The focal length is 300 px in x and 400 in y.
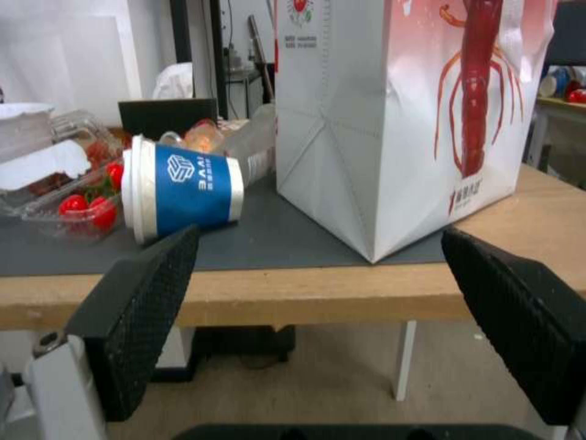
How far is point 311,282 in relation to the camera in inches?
9.86

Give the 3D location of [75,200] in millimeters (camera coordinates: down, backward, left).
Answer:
(-19, -350, 259)

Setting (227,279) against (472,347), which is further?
(472,347)

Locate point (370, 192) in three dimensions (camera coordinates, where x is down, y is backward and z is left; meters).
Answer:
(-0.019, -0.252, -0.066)

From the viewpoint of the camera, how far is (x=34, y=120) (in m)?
0.45

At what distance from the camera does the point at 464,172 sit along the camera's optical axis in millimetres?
300

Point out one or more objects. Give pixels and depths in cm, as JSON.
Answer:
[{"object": "bag", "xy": [378, 123], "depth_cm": 23.3}]

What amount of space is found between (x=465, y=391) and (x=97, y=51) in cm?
136.6

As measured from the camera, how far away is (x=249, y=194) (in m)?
0.41

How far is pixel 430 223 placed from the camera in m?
0.29

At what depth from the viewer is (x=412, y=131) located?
0.25 meters

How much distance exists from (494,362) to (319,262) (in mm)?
1185

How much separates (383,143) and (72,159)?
0.43 metres

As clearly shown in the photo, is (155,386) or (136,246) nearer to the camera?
(136,246)

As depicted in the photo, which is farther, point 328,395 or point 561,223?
point 328,395

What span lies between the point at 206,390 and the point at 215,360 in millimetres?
113

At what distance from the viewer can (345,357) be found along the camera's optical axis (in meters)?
1.18

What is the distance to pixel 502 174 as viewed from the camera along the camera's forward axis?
34.4cm
